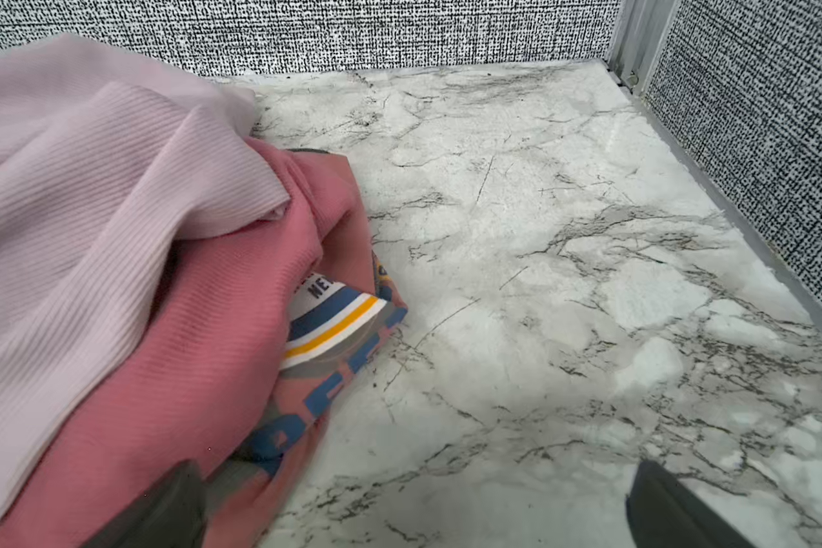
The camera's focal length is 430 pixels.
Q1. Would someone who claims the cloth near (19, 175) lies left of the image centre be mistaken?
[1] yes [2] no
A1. 2

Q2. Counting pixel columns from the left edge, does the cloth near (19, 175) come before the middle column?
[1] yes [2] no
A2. 1

